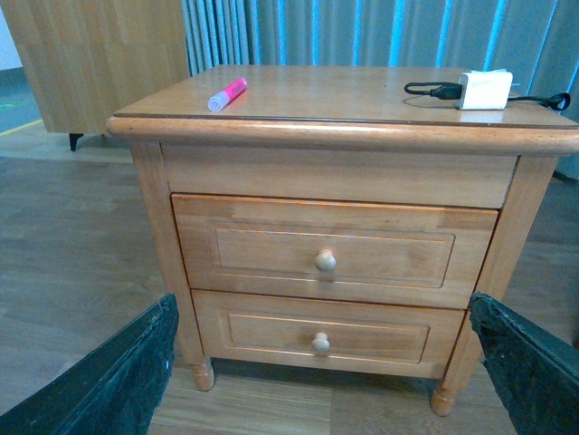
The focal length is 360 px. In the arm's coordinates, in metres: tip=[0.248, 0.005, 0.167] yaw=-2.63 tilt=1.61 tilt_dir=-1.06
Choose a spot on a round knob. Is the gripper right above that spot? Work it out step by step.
Round knob: pixel (324, 260)
Spot straight below the gripper: below the image
Error right in the image ~ 0.026 m
Error up in the image ~ 0.275 m
Image right, in the arm's axes = (cos(yaw), sin(yaw)) = (cos(-2.63), sin(-2.63)) = (-0.872, -0.490)
Image up, in the arm's axes = (-sin(yaw), cos(yaw)) = (0.490, -0.872)
Move = error right * image right + error up * image up = 0.026 * (-0.872, -0.490) + 0.275 * (0.490, -0.872) = (0.112, -0.253) m
New position = tip + move = (0.248, 0.005) + (0.112, -0.253) = (0.360, -0.248) m
Length of the move = sqrt(0.112**2 + (-0.253)**2) = 0.277 m
Lined up (within 0.02 m)? 0.277 >= 0.02, so no
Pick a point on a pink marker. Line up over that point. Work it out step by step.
Pink marker: pixel (222, 99)
Spot straight below the gripper: below the image
Error right in the image ~ -0.081 m
Error up in the image ~ 0.318 m
Image right, in the arm's axes = (cos(yaw), sin(yaw)) = (cos(-2.63), sin(-2.63)) = (-0.872, -0.490)
Image up, in the arm's axes = (-sin(yaw), cos(yaw)) = (0.490, -0.872)
Move = error right * image right + error up * image up = -0.081 * (-0.872, -0.490) + 0.318 * (0.490, -0.872) = (0.226, -0.238) m
New position = tip + move = (0.248, 0.005) + (0.226, -0.238) = (0.474, -0.233) m
Length of the move = sqrt(0.226**2 + (-0.238)**2) = 0.328 m
Already lined up (within 0.02 m)? 0.328 >= 0.02, so no
